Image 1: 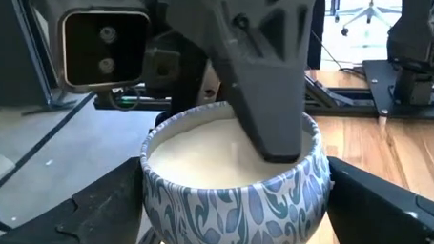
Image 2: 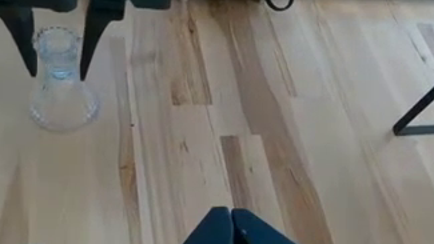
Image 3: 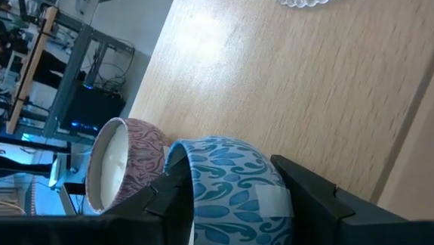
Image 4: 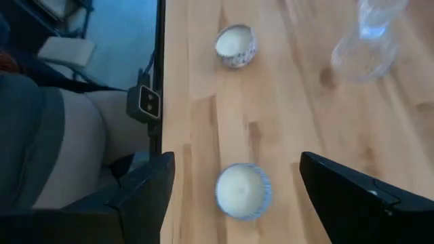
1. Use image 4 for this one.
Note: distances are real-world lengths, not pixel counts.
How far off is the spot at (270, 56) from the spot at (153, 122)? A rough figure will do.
0.2 meters.
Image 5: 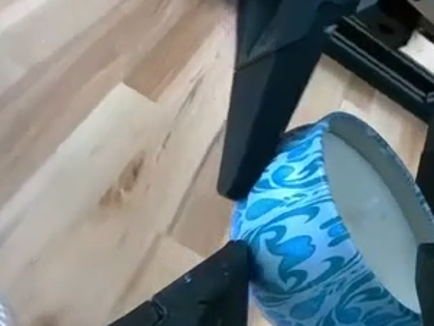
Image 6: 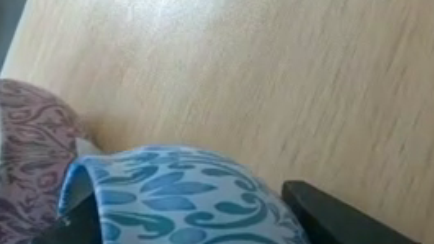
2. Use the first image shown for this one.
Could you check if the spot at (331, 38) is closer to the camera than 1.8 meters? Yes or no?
No.
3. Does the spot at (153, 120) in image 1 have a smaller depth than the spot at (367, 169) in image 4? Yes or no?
No.
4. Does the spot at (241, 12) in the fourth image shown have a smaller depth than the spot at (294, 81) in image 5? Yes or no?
No.
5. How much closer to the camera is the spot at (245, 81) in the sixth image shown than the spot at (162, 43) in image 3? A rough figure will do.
0.2 meters.
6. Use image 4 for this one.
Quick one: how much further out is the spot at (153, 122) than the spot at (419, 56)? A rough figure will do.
0.1 meters.
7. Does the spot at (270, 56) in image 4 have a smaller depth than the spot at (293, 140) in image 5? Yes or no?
No.
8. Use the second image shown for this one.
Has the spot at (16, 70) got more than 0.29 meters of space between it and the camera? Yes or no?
Yes.
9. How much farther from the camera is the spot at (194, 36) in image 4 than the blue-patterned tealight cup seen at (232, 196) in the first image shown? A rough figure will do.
0.3 meters.
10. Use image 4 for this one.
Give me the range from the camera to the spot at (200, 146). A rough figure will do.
0.3 meters.
